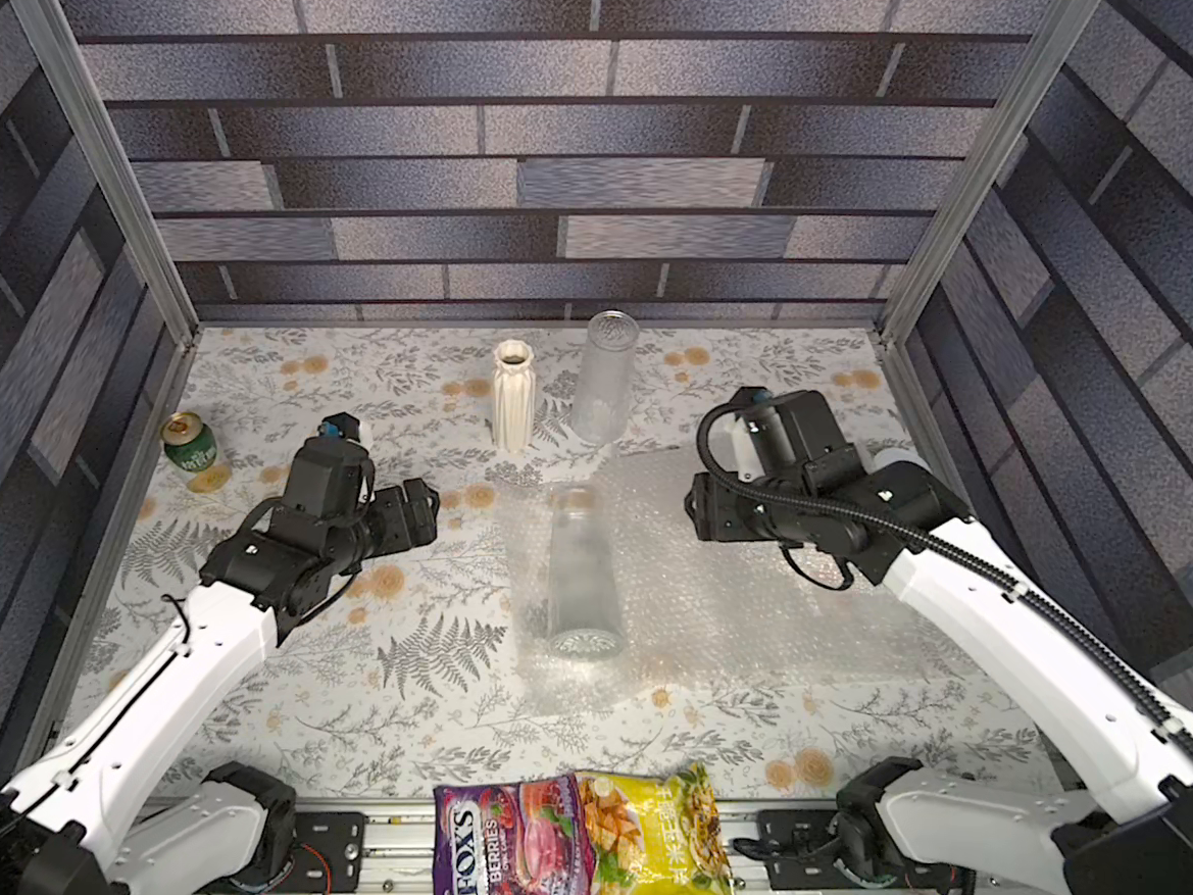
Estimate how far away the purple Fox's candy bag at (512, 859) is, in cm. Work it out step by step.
Opposite edges: (430, 868), (594, 850)
Real span: about 16.5 cm
Span in the image = sqrt((594 - 430)^2 + (868 - 850)^2) = 165 px
Focal length: about 740 px
Distance from the camera = focal length * real span / span in the image = 740 * 16.5 / 165 = 74.0 cm
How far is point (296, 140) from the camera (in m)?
1.02
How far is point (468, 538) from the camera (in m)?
0.99
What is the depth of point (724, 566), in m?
0.97
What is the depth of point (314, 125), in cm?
100.2
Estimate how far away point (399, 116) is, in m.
0.99
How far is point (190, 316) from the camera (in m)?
1.25
